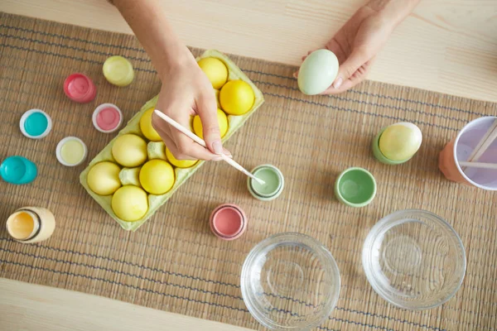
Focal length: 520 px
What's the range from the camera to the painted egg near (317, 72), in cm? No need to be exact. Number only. 61
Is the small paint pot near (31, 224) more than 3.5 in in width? No
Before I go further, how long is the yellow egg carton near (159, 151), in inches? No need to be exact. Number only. 10
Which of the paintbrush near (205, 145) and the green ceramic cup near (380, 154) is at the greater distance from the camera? green ceramic cup
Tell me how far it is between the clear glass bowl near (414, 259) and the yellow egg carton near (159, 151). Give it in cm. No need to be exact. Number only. 35
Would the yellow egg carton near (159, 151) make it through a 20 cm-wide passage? Yes
